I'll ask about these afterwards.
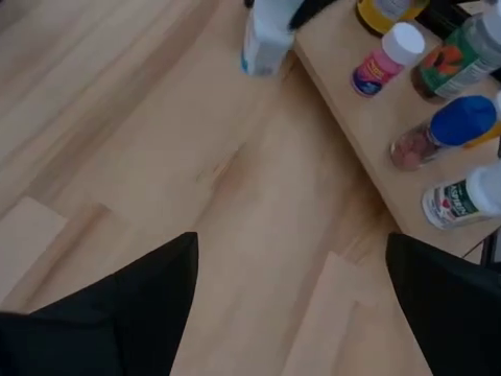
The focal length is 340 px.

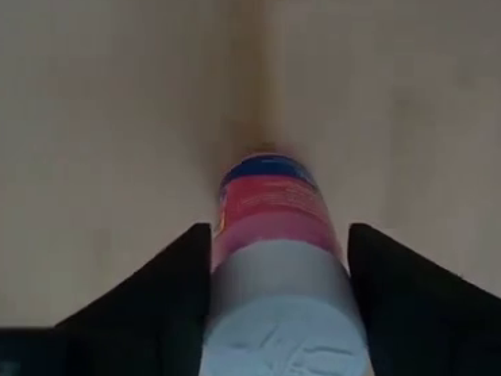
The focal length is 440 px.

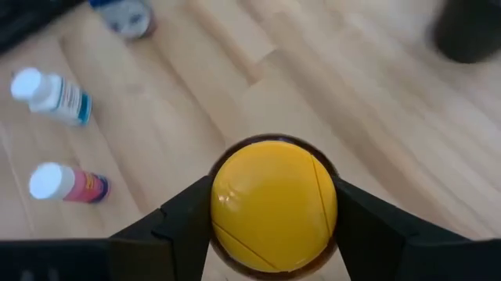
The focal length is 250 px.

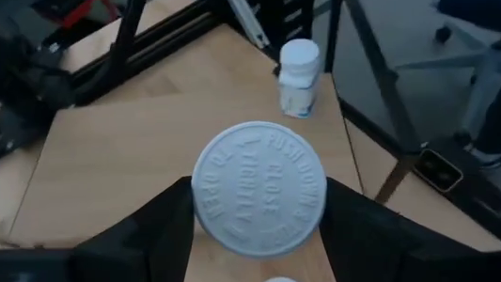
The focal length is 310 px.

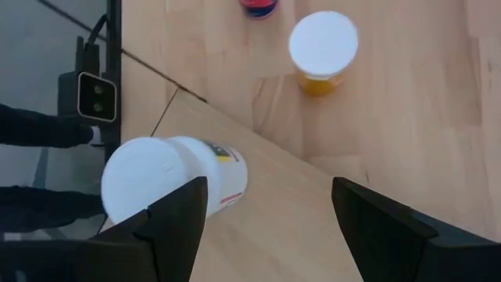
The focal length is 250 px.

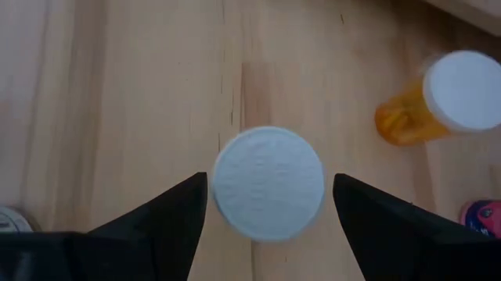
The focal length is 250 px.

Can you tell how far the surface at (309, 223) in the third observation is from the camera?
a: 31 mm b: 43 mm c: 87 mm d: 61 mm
c
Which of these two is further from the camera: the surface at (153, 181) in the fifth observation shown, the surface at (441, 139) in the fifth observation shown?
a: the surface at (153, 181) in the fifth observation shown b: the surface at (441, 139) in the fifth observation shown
b
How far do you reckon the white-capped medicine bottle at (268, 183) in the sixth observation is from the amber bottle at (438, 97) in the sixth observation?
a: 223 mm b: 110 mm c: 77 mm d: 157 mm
b
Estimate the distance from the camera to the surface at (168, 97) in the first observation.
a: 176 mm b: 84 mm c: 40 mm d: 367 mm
d
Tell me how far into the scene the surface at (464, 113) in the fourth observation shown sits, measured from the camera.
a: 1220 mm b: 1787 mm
a
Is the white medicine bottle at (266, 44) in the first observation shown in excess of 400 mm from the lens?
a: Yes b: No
b
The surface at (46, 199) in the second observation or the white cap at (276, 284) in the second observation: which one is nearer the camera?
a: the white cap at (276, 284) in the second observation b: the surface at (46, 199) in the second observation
a
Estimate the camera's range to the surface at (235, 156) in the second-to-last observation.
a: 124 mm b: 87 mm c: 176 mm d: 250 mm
c
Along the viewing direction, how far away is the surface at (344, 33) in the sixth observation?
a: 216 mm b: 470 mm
a
